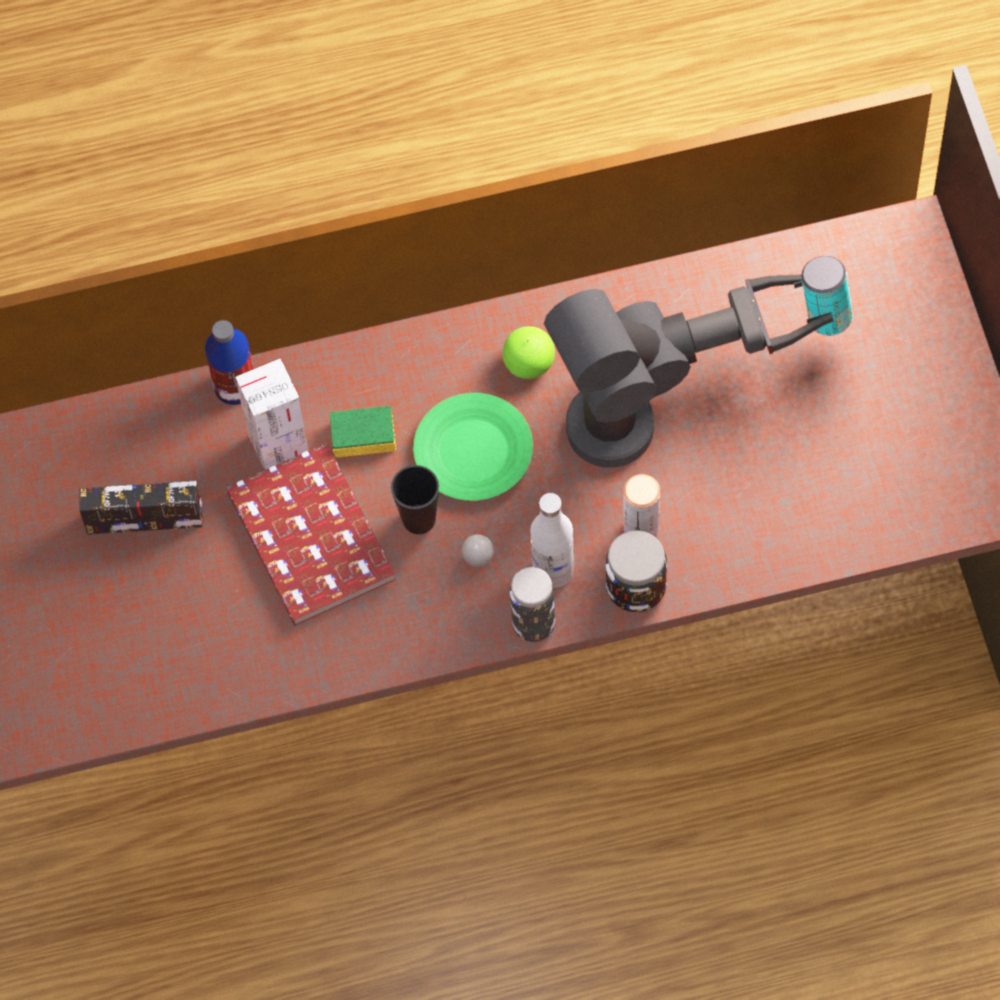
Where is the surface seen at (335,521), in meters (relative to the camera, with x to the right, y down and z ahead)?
(-0.243, 0.032, 5.175)

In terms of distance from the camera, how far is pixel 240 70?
6.35 meters

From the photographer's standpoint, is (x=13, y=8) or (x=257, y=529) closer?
(x=257, y=529)

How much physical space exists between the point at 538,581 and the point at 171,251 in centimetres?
147.0

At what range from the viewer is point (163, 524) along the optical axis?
5185 millimetres

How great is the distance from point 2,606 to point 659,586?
968mm

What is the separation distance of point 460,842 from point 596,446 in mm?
845

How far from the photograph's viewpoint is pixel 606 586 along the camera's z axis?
512.3cm

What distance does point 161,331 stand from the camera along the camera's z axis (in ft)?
17.80

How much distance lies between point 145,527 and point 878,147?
4.231 ft

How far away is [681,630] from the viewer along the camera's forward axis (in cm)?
585.8

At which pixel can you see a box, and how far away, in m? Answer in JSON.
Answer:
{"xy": [272, 414], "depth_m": 5.080}

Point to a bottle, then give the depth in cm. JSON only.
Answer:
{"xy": [552, 541], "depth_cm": 500.5}

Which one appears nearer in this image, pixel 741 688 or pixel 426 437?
pixel 426 437

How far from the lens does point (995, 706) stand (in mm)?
5783

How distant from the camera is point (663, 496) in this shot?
5.20m

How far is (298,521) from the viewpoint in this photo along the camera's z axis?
5.18 meters

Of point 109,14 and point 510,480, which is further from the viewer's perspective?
point 109,14

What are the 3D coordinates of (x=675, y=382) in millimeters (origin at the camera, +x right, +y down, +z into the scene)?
(260, -174, 5192)
